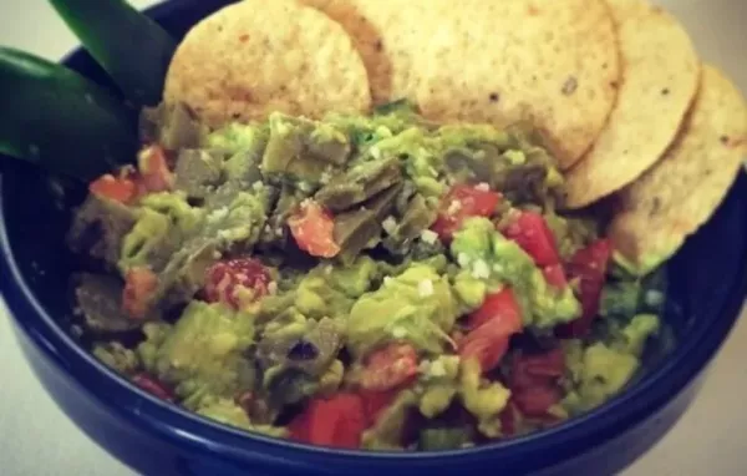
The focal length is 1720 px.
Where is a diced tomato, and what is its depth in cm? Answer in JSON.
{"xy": [588, 284], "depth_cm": 36.0}
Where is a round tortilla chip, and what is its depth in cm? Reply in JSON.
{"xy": [684, 176], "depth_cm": 36.2}
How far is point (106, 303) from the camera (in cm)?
34.8
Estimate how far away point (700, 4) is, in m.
0.467
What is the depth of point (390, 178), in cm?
35.7
